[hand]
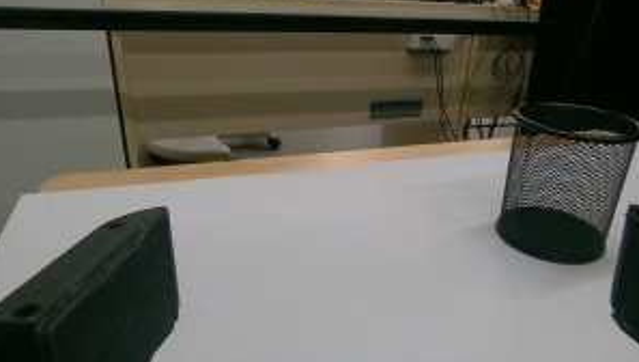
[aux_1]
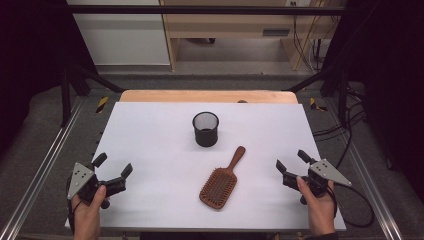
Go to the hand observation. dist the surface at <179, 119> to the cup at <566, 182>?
~130.5 centimetres
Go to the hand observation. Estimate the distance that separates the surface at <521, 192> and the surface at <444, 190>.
Just about 11.6 centimetres.
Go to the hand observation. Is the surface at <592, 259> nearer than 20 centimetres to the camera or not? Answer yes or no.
No.
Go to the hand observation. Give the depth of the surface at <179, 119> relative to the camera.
The depth is 145.4 centimetres.
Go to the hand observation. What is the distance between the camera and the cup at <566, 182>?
Maybe 30.9 centimetres.
